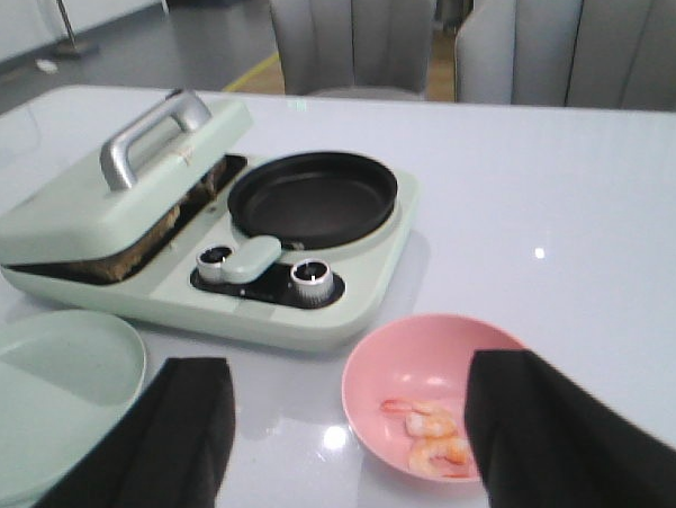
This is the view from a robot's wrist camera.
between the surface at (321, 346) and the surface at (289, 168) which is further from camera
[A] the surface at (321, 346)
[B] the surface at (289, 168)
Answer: [B] the surface at (289, 168)
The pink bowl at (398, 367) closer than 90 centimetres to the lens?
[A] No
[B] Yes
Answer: [B] Yes
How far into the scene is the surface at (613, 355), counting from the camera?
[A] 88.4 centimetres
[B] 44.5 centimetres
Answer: [B] 44.5 centimetres
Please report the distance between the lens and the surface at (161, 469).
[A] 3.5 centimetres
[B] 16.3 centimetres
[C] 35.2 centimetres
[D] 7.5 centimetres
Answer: [D] 7.5 centimetres
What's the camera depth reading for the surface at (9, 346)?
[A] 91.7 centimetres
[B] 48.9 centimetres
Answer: [B] 48.9 centimetres
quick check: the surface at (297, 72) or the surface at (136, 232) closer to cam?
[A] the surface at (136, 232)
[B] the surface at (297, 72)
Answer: [A] the surface at (136, 232)
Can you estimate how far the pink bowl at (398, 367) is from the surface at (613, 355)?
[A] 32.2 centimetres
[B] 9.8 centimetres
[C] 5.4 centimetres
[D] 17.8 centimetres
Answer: [D] 17.8 centimetres
